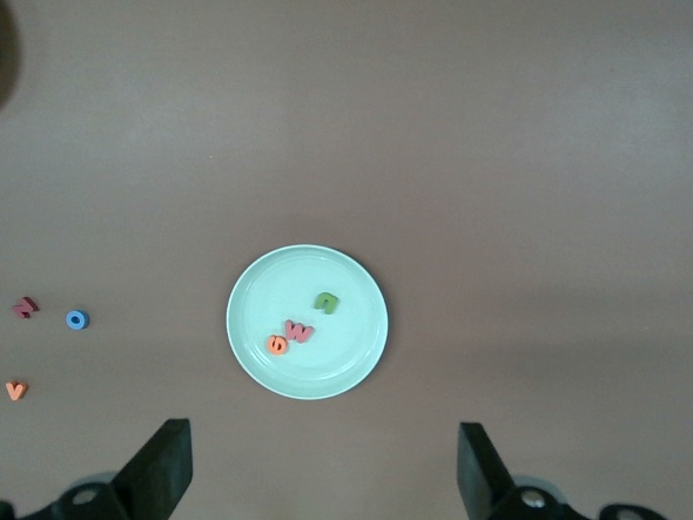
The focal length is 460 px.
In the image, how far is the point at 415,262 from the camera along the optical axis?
56.2 centimetres

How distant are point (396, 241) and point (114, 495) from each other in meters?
0.471

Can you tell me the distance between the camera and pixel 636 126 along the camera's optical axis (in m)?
0.520

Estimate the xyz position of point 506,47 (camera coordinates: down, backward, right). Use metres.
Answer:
(-0.244, -0.516, 0.184)

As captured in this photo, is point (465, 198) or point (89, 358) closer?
point (465, 198)

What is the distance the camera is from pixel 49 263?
1.947ft

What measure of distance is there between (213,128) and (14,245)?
0.999ft

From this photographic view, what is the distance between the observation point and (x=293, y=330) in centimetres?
57.6

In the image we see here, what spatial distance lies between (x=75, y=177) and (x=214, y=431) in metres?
0.374

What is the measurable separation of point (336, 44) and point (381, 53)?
0.173 feet

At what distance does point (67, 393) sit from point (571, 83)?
2.476ft

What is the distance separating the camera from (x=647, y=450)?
1.899 ft

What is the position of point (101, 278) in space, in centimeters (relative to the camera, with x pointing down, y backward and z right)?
(2.4, -59.2, -31.6)

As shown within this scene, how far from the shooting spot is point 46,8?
544 mm

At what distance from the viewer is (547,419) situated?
58.2 cm

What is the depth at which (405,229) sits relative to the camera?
55.6cm

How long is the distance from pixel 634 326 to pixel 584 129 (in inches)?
9.97

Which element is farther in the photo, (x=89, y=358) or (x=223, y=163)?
(x=89, y=358)

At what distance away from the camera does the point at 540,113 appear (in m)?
0.525

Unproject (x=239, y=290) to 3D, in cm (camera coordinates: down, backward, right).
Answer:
(3.7, -56.0, -13.1)

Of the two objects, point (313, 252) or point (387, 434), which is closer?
point (313, 252)
